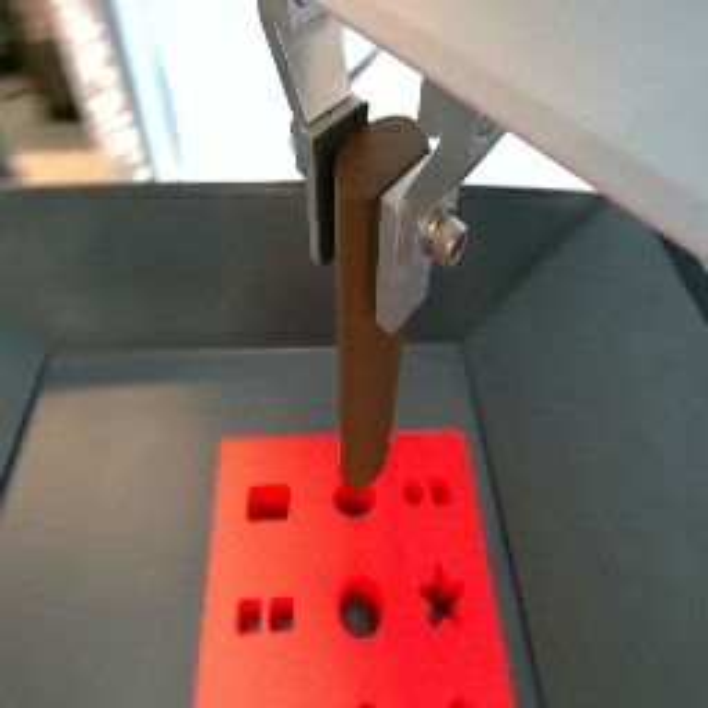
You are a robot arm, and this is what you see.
Is the spot at (x=230, y=659) nearer than 0.1 meters to the camera or not? (Y/N) N
Tell me the distance from the camera to the spot at (x=164, y=159). 0.45 meters
Now determine: the spot at (x=333, y=554) or the spot at (x=526, y=383), which is farther from the camera? The spot at (x=526, y=383)
So how far is the spot at (x=230, y=659) from the spot at (x=526, y=383)? 0.33 meters
Tell me the distance from the camera to the spot at (x=134, y=134). 0.42 meters
What is the distance between the camera and the spot at (x=593, y=648)? 0.33 meters
How far are the spot at (x=164, y=159) and the spot at (x=333, y=554) from each other? 0.34 meters
